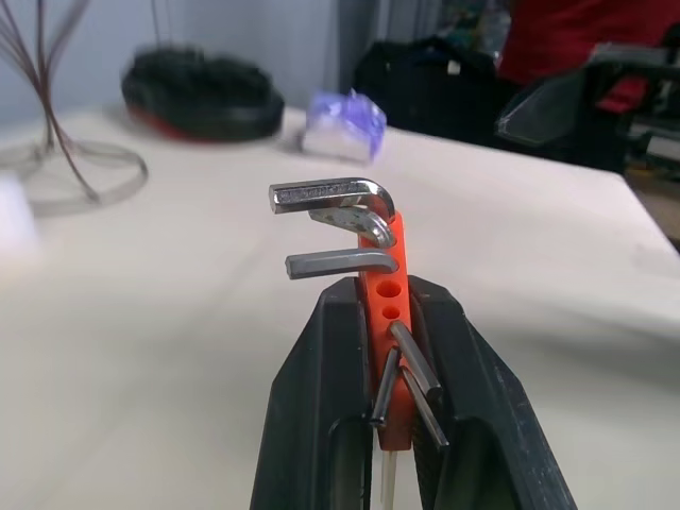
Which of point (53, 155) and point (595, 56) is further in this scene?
point (53, 155)

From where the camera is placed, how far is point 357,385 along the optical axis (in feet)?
0.201

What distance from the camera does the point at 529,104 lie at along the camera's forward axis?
16.8cm

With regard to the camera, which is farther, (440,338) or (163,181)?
(163,181)

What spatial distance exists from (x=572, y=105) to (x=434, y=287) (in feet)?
0.460

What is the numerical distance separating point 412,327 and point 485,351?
0.013 m

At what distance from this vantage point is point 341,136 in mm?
539

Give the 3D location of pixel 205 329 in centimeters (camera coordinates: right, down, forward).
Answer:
(-8.7, 4.7, 27.3)

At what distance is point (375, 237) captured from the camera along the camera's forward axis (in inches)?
3.19

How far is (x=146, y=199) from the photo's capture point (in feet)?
1.327

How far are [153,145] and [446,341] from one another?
1.766 feet

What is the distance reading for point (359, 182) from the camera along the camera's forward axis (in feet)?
0.273

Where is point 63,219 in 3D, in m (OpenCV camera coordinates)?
(-0.239, -0.033, 0.360)

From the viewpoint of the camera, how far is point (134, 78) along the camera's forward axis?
0.554 metres

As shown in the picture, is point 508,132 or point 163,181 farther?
point 163,181

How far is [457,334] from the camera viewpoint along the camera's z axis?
0.072m

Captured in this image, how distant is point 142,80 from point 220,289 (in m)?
0.388

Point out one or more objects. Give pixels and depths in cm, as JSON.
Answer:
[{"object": "keys", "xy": [328, 196], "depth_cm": 8.2}, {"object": "hex key holder", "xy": [385, 300], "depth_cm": 7.8}]
